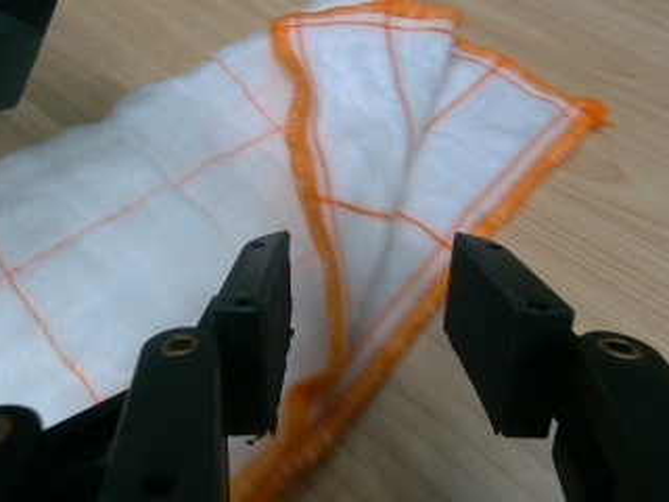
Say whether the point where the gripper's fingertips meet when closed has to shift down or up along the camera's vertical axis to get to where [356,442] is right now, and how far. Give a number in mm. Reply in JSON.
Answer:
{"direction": "down", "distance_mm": 43}

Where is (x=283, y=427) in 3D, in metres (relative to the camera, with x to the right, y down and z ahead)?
(-0.013, 0.046, 0.117)

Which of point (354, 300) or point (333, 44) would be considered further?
point (333, 44)

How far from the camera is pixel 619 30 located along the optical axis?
22.2cm

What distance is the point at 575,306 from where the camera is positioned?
14.2 cm

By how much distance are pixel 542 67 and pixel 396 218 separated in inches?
4.41

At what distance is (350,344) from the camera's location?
13.0 centimetres

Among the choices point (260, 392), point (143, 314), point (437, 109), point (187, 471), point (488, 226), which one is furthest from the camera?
point (437, 109)

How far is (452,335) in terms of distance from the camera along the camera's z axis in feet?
0.31

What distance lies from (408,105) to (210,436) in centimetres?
15.8

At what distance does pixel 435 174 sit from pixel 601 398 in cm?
11.8

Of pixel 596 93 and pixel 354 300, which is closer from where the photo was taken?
pixel 354 300

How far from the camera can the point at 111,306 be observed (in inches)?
5.07

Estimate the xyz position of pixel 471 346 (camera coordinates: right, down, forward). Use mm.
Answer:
(26, 18, 86)

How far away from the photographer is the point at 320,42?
18.6 cm

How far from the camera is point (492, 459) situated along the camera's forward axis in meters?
0.12

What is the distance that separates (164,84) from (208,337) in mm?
147

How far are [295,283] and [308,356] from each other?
0.02 meters

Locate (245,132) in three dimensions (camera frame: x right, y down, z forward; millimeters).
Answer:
(-33, -44, 170)

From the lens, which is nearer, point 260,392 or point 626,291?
point 260,392

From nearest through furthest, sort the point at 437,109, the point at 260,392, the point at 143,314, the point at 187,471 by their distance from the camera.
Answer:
the point at 187,471 < the point at 260,392 < the point at 143,314 < the point at 437,109

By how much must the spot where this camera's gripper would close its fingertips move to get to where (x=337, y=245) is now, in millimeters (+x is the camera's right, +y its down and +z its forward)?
(-6, -8, 35)

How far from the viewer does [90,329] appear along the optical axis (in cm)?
12.5

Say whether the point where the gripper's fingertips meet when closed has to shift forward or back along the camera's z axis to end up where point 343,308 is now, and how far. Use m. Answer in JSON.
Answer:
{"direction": "forward", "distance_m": 0.024}

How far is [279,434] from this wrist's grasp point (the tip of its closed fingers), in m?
0.05

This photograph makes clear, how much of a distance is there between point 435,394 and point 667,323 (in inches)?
3.09

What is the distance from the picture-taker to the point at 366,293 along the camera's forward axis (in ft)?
0.46
